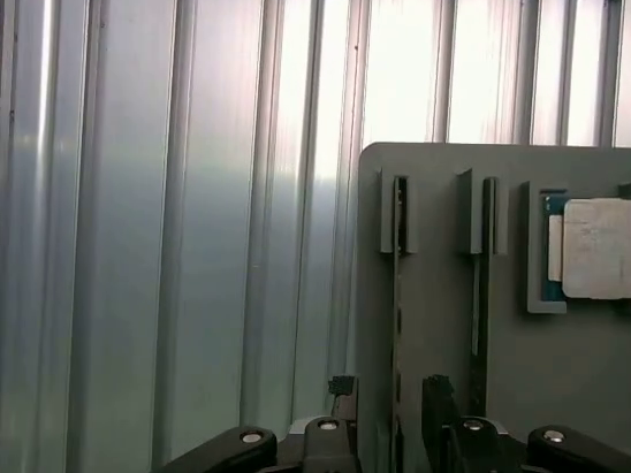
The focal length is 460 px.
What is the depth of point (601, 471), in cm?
8.6
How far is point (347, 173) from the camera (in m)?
0.210
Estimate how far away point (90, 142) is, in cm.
20.6
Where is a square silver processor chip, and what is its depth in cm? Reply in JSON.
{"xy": [610, 234], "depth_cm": 19.2}
